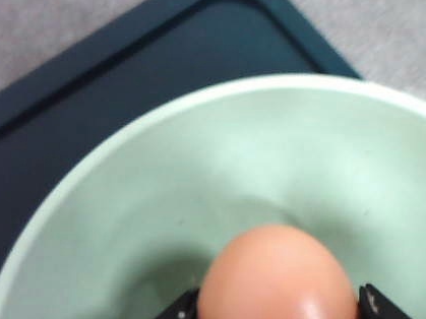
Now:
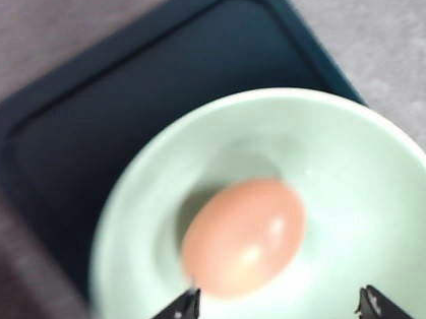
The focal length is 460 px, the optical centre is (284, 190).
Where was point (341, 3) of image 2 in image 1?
out of view
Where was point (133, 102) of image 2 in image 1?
[92, 134]
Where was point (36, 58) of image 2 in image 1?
out of view
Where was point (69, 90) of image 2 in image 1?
[8, 125]
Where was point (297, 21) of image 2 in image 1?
[300, 21]
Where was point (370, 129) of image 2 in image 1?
[415, 129]
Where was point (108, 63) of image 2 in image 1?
[59, 87]
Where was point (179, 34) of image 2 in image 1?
[151, 47]
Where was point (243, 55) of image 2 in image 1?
[234, 67]
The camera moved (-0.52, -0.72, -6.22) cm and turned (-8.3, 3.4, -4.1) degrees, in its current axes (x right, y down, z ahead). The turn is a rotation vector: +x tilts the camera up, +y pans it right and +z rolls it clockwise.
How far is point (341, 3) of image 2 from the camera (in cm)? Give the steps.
Match in image 1: out of view, so can't triangulate
Depth by eye ~ 24.9 cm
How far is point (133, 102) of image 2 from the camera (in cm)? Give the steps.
Match in image 1: (92, 134)
Lens distortion: small
With the camera's turn undone = (92, 134) rotated by (8.3, -3.4, 4.1) degrees = (60, 47)
Parallax in x = 60 - 133 = -73 px
Pixels from centre = 60 - 284 = -224 px
Depth = (focal length * move right - pixels from centre * move ahead) / parallax = (460 * (-0.52) - (-224) * (-6.22)) / (-73) = (-239.2 - 1393.28) / (-73) = -1632.48 / (-73) = 22.4 cm
